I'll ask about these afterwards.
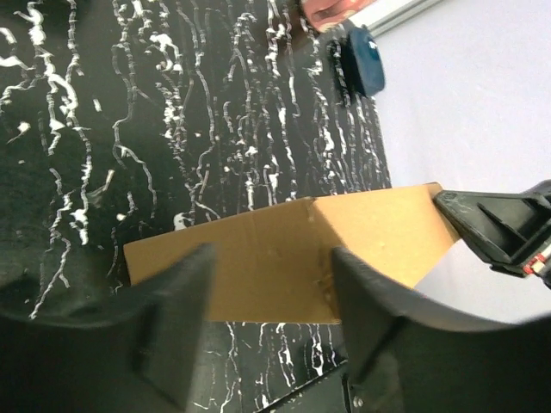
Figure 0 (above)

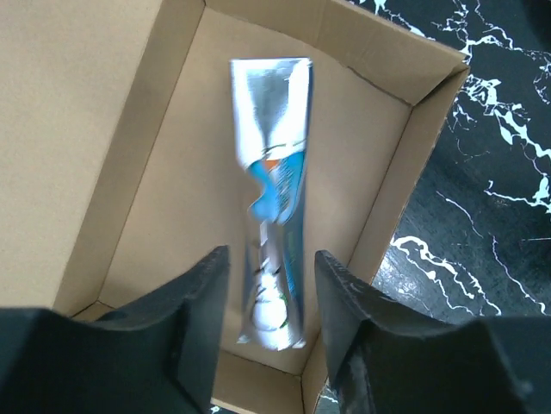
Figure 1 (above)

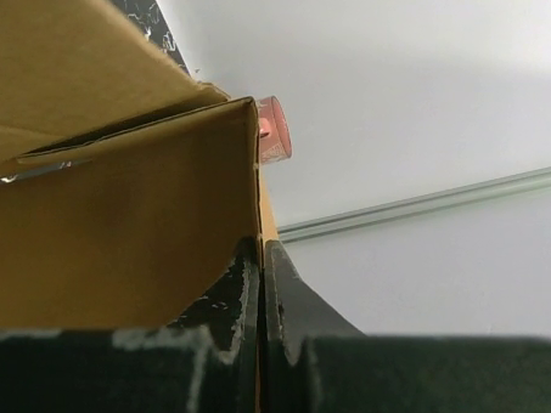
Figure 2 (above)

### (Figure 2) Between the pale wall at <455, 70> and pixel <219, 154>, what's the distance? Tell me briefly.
Straight-line distance, the pale wall at <455, 70> to pixel <219, 154>: 25 in.

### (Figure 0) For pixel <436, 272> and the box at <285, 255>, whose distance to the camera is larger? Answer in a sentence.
Of pixel <436, 272> and the box at <285, 255>, the more remote from the camera is pixel <436, 272>.

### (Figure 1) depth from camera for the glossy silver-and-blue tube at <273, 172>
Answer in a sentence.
The scene depth at the glossy silver-and-blue tube at <273, 172> is 8 in.

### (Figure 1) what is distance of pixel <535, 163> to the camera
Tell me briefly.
The scene depth at pixel <535, 163> is 10 in.

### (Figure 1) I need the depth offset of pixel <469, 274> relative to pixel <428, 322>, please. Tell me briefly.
Depth-wise, pixel <469, 274> exceeds pixel <428, 322> by 8 in.

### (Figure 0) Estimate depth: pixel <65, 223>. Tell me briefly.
The distance between the lens and pixel <65, 223> is 9 in.

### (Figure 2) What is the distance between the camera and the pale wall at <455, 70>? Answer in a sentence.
Looking through the camera, the pale wall at <455, 70> is about 28 in away.

